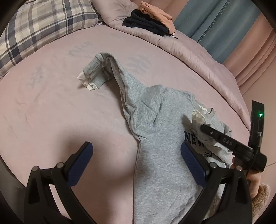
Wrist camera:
The distance from the camera to the grey sweatshirt at x=155, y=137 is 0.217 m.
The distance from the camera to the pink bed at x=52, y=112 is 0.167 m.
The distance from the camera to the rolled pink duvet at x=181, y=48 is 0.481 m.
The distance from the camera to the spot at x=153, y=83 is 0.319 m.
The distance from the camera to the spot at x=49, y=150 is 0.134 m.
The distance from the camera to the spot at x=199, y=172 is 0.067 m.
Along the camera's viewing axis, the spot at x=159, y=161 is 0.191 m out.
Looking at the spot at x=103, y=34 and the spot at x=105, y=161, the one further back is the spot at x=103, y=34.
